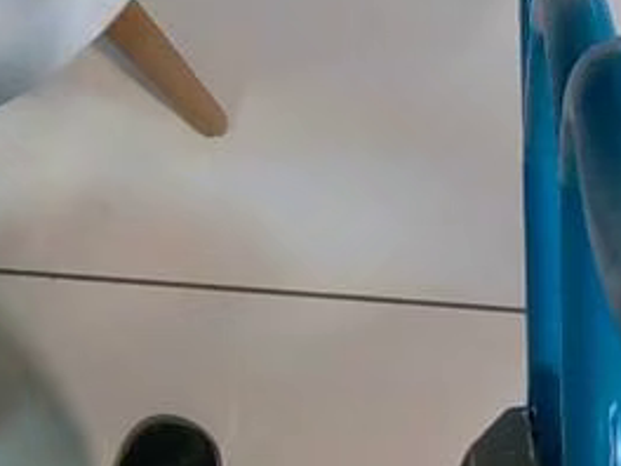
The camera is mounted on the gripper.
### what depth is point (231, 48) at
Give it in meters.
0.605 m

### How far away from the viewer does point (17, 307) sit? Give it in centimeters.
60.9 cm

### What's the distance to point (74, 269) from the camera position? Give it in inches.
23.8 in

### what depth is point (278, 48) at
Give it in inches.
23.8 in

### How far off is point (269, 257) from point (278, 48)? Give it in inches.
5.1 in

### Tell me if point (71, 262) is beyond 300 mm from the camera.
Yes

